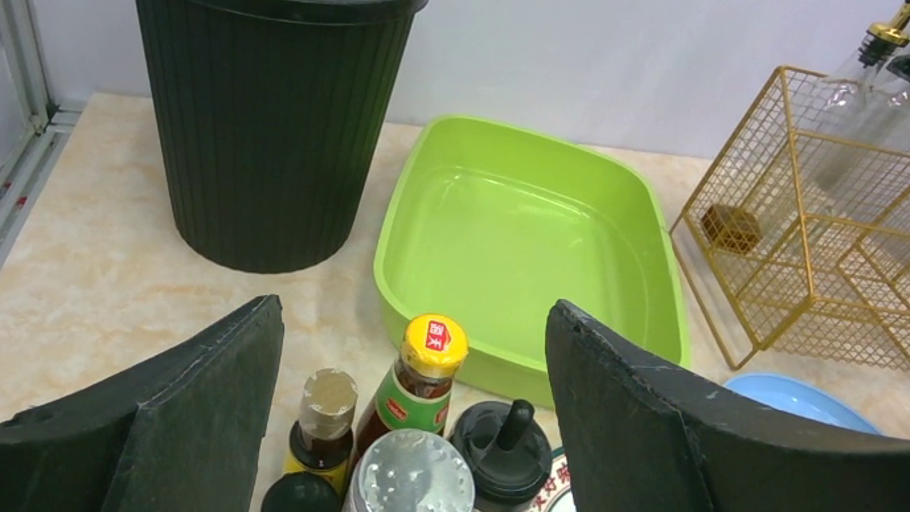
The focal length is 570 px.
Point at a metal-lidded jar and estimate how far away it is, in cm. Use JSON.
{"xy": [409, 503], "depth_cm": 26.1}
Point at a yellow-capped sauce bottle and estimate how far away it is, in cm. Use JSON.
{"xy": [409, 405], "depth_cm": 29.7}
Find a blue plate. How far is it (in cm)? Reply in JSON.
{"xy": [775, 390], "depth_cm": 54.6}
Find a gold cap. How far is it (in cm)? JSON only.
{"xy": [435, 344], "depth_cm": 28.1}
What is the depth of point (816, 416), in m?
0.537
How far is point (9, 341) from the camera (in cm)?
43.8
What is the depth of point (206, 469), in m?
0.097
